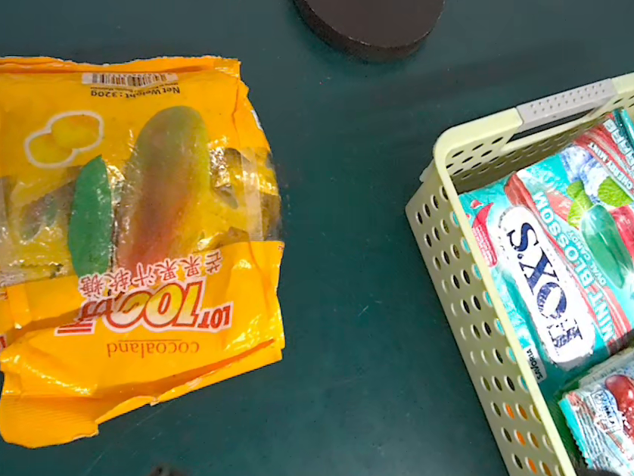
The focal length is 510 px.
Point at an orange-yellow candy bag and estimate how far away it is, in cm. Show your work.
Position in the image: (122, 249)
Endpoints: (116, 65), (125, 411)
Size in the image = √((125 - 116)² + (411 - 65)²) = 346 px
Physical size ≈ 16.1 cm
Depth = focal length · physical size / size in the image = 510 · 16.1 / 346 = 23.7 cm
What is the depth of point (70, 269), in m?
0.246
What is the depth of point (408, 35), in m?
0.370
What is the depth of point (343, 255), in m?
0.328
